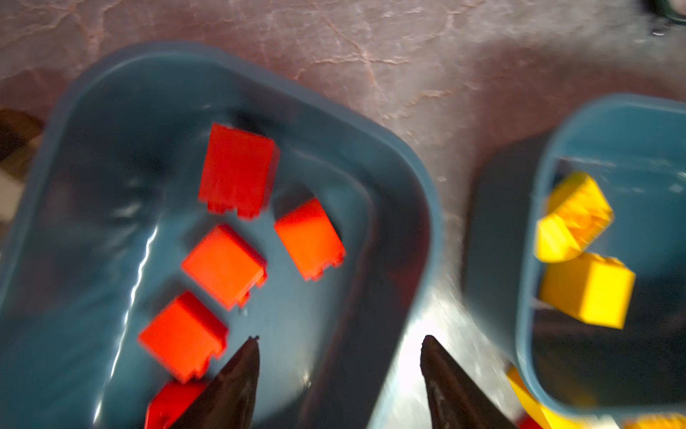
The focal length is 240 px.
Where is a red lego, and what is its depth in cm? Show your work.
Position in the image: (241, 158)
Edges: (230, 209), (247, 132)
Size in the image = √((247 − 230)² + (209 − 132)²) = 79 px
True size ≈ 4.0 cm
Depth = focal length × true size / size in the image = 240 × 4.0 / 79 = 12.2 cm
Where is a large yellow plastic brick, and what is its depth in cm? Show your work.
Position in the image: (587, 286)
Edges: (578, 319), (595, 254)
Size in the image = √((595 − 578)² + (319 − 254)²) = 67 px
True size ≈ 4.4 cm
Depth = focal length × true size / size in the image = 240 × 4.4 / 67 = 15.8 cm
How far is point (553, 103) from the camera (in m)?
0.187
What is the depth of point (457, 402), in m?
0.067
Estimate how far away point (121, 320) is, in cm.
15.1
